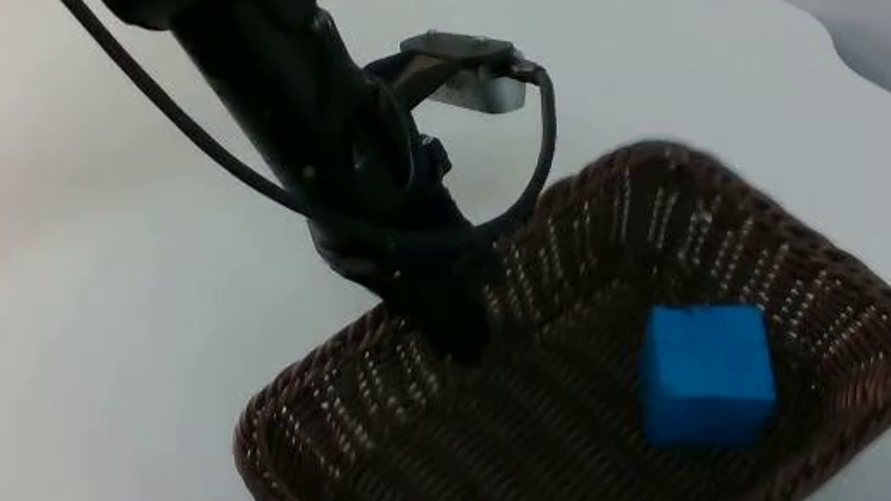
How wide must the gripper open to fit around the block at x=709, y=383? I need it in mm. It's about 59 mm across.
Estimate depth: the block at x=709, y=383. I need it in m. 0.476 m or so.
